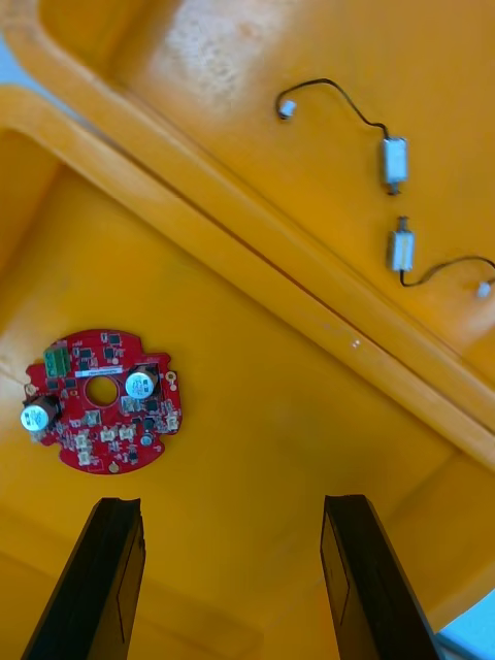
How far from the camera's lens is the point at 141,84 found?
197mm

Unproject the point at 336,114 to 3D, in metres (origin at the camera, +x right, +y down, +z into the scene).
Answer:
(0.050, -0.104, 0.205)

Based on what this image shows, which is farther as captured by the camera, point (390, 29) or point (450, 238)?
point (450, 238)

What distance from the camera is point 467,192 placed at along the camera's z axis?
0.219 meters

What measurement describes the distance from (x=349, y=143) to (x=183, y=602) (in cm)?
34.0

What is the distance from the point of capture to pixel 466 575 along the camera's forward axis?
0.740 feet

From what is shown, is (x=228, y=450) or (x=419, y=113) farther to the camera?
(x=228, y=450)

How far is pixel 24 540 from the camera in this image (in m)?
0.284

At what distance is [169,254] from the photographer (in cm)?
22.4

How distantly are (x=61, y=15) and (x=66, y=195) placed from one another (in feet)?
0.275

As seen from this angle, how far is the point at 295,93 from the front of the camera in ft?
0.659

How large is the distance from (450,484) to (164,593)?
22.4 centimetres

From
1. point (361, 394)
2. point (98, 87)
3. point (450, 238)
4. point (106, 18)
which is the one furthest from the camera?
point (361, 394)

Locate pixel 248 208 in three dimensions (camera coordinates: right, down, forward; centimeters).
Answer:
(0.4, -4.3, 15.6)

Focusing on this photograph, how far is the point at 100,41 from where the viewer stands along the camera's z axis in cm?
18.1

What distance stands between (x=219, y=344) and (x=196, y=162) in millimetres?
118

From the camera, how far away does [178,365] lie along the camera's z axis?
245 mm

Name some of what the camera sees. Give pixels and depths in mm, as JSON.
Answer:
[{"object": "circuit board", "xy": [102, 414], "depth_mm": 242}]
